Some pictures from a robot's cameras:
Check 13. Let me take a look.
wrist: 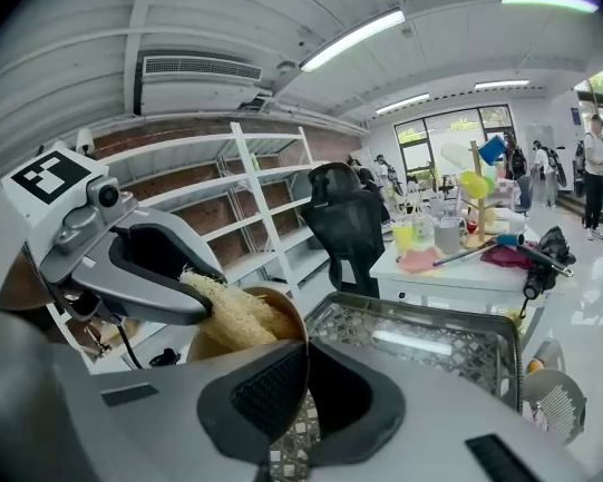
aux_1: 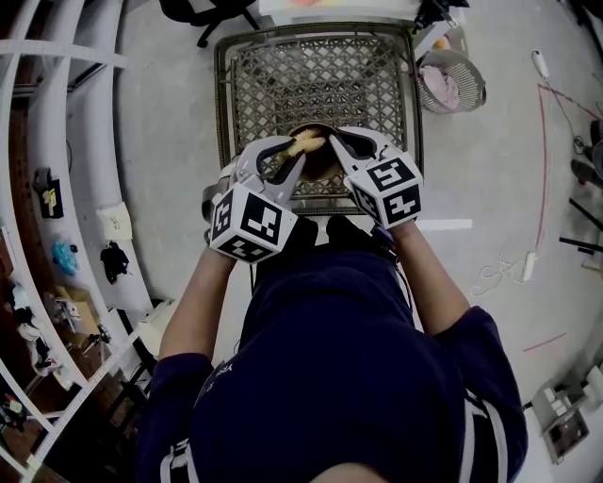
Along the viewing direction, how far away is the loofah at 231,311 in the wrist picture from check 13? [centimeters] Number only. 9.5
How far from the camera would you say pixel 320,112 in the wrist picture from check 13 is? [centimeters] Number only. 322.1
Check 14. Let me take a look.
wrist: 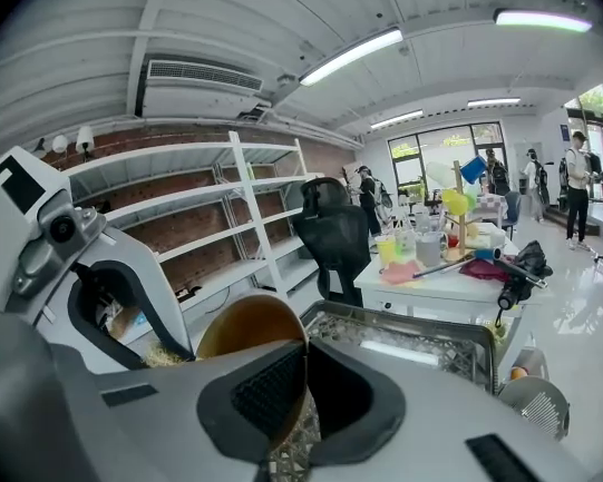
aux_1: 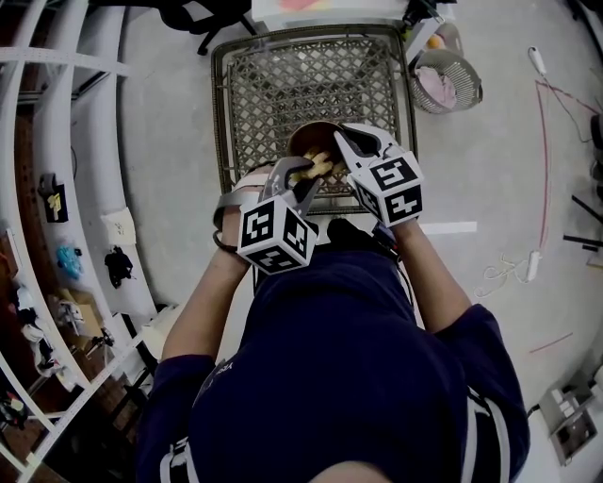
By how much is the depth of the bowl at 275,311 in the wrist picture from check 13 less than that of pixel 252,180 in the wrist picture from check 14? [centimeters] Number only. 150.9
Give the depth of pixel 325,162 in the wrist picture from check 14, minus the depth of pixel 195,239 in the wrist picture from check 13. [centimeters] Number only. 360.4
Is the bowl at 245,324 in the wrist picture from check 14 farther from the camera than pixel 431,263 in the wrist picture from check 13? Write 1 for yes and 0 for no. 0
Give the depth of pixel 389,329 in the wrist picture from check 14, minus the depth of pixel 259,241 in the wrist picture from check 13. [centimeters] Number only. -177.2
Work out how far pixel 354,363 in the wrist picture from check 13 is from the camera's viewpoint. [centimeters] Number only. 6.4
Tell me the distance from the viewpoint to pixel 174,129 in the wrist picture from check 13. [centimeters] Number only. 149.6
